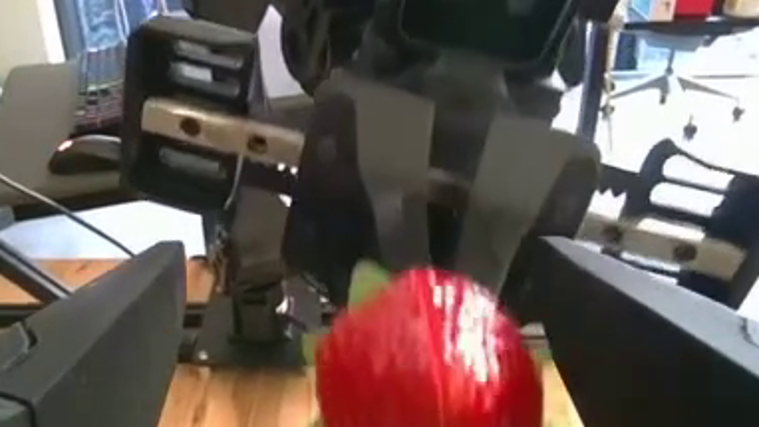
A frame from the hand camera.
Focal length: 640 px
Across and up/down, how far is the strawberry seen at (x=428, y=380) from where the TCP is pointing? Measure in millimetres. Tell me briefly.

It needs 5 mm to the right and 2 mm down.

